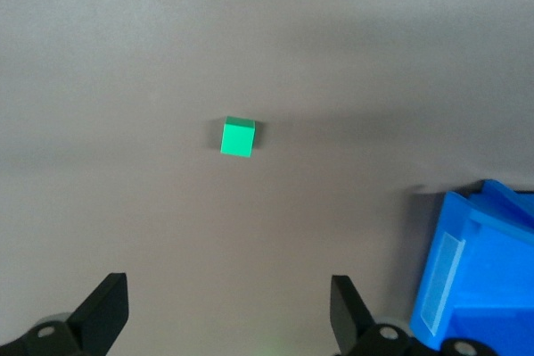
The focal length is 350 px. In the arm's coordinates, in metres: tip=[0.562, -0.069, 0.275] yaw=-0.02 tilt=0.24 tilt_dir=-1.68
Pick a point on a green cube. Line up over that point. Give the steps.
Green cube: at (237, 130)
Where the gripper would land: (246, 151)
Gap right in the image ≈ -0.009 m
Gap up in the image ≈ 0.025 m
Image right, in the arm's axes = (cos(yaw), sin(yaw)) = (cos(-0.02), sin(-0.02)) = (1.000, -0.020)
Image up, in the arm's axes = (-sin(yaw), cos(yaw)) = (0.020, 1.000)
Move = gap right × image right + gap up × image up = -0.009 × (1.000, -0.020) + 0.025 × (0.020, 1.000) = (-0.008, 0.025) m
Target = tip + move = (0.562, -0.069) + (-0.008, 0.025) = (0.554, -0.044) m
Length of the move = √((-0.008)² + 0.025²) = 0.026 m
Lined up already (within 0.02 m)? 0.026 ≥ 0.02, so no
